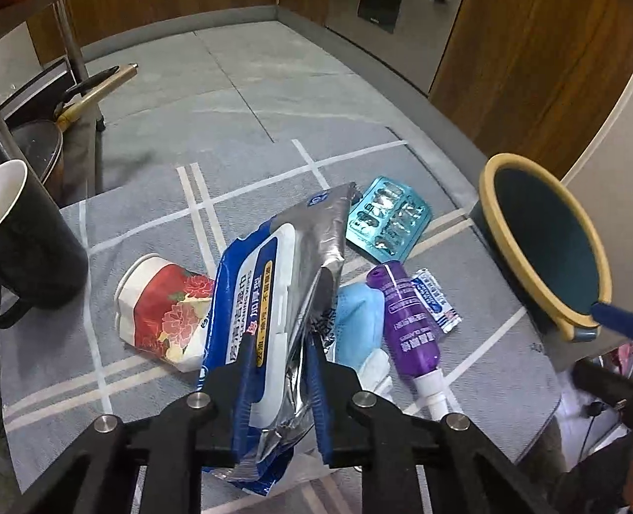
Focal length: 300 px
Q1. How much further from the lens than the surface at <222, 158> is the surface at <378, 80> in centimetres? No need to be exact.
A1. About 57 centimeters

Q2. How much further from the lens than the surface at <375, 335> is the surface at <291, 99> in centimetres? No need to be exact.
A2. About 59 centimeters

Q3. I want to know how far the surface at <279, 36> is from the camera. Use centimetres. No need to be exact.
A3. About 110 centimeters

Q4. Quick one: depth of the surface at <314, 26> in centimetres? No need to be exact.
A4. About 102 centimeters

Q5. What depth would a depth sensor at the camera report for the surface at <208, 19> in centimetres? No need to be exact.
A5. About 108 centimeters

